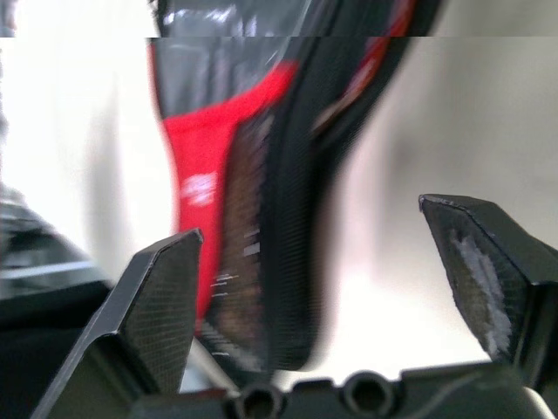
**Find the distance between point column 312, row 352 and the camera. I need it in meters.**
Roughly 0.152 meters from the viewpoint.

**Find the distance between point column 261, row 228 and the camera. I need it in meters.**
Roughly 0.150 meters from the viewpoint.

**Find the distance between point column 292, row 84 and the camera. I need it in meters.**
Roughly 0.135 meters from the viewpoint.

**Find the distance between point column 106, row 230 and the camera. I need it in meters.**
Roughly 0.296 meters from the viewpoint.

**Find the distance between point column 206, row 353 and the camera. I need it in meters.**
Roughly 0.180 meters from the viewpoint.

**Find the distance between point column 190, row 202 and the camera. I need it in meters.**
Roughly 0.176 meters from the viewpoint.

